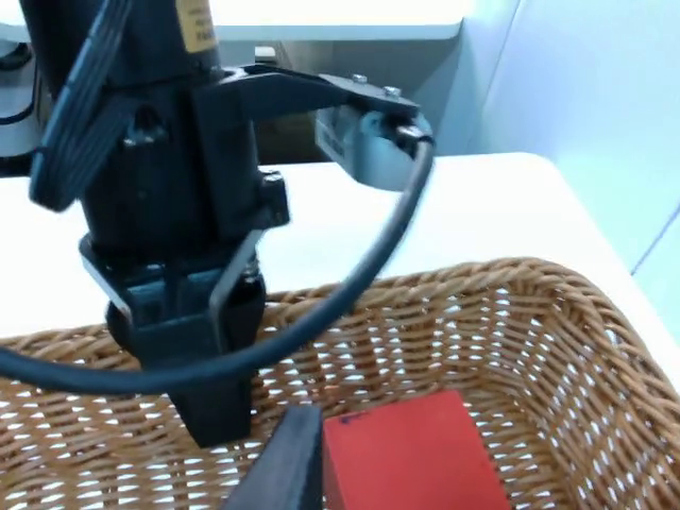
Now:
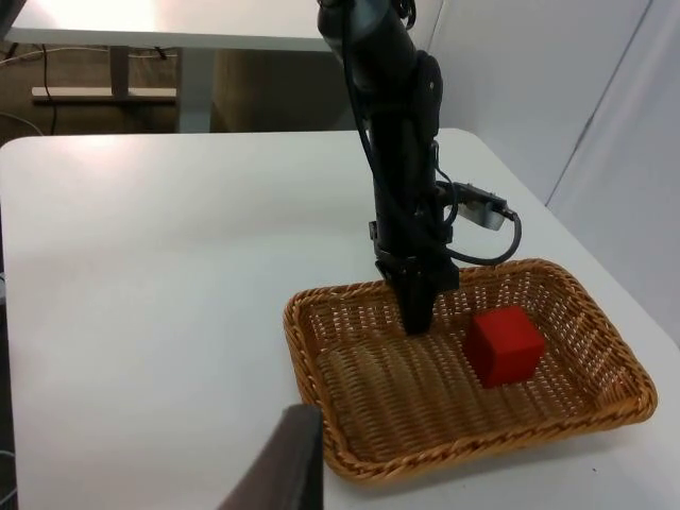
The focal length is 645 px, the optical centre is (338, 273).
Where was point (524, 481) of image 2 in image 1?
out of view
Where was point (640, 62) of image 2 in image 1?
out of view
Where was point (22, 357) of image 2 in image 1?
out of view
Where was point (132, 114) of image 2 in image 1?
hidden
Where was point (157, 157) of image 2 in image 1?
hidden
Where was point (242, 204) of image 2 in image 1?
hidden
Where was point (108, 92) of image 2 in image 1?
hidden
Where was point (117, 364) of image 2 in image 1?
out of view
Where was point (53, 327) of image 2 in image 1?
out of view
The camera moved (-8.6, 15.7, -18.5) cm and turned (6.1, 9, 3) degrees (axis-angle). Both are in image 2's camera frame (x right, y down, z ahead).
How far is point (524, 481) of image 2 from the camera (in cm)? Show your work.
Match in image 1: out of view, so can't triangulate
Depth ≈ 57.2 cm
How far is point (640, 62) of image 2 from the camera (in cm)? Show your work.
Match in image 1: out of view, so can't triangulate
Depth ≈ 76.1 cm
